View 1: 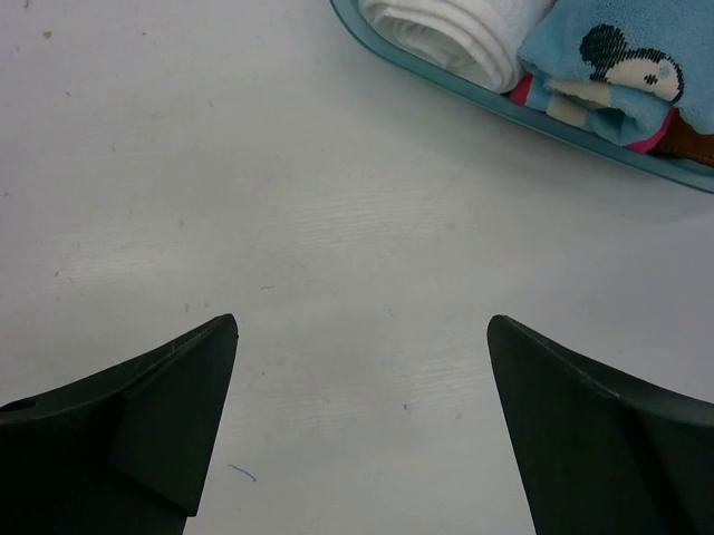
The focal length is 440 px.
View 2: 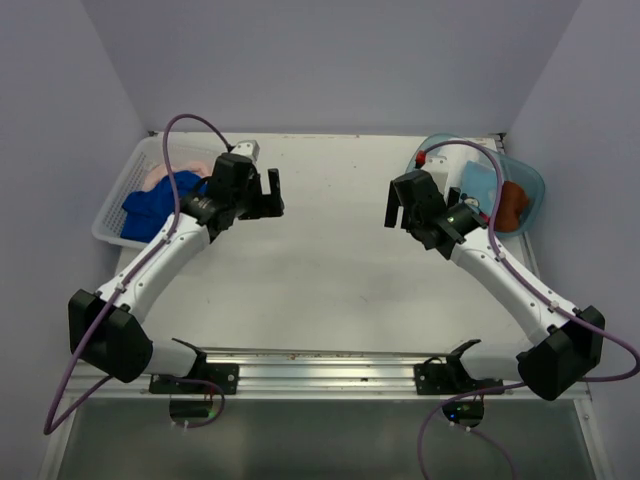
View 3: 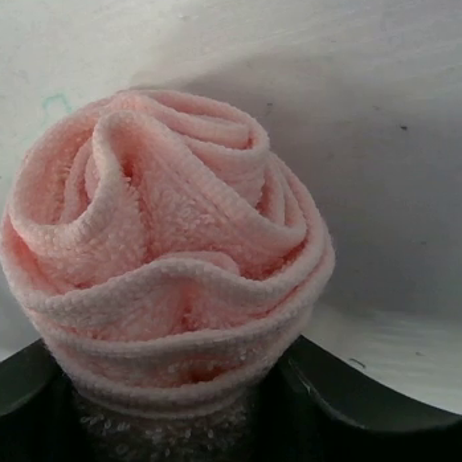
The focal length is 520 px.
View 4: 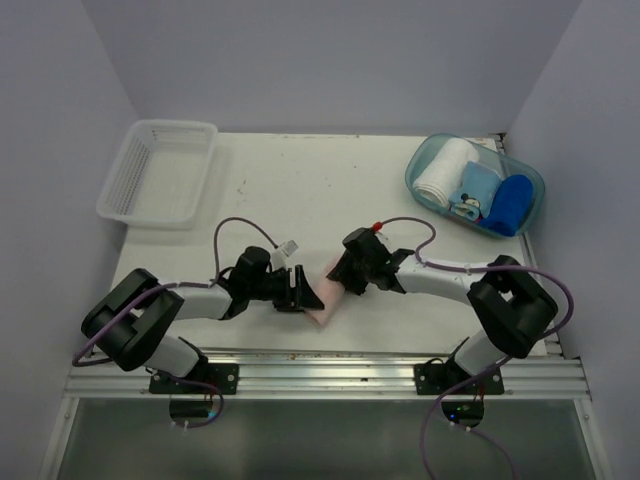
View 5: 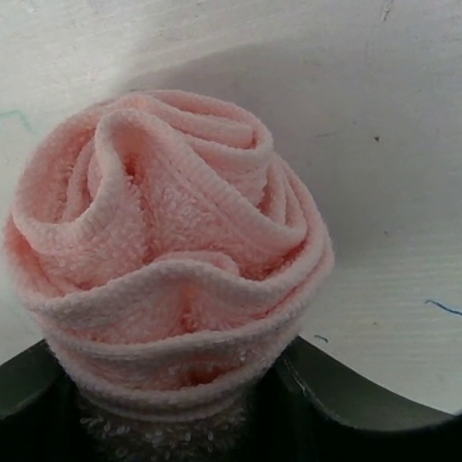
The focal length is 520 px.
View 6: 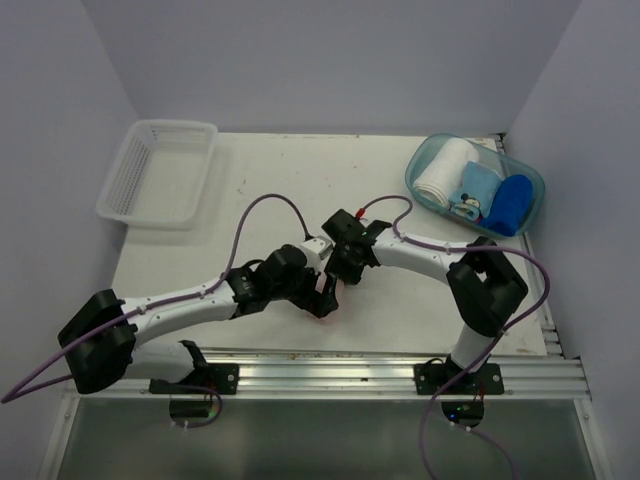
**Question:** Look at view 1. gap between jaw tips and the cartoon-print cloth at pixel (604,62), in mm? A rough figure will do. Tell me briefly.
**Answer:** 192mm in a straight line.

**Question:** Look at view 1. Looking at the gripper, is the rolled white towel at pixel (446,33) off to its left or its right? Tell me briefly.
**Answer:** The rolled white towel at pixel (446,33)? right.

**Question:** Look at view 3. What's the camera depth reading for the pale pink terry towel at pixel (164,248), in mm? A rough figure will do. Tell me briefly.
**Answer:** Roughly 95mm.

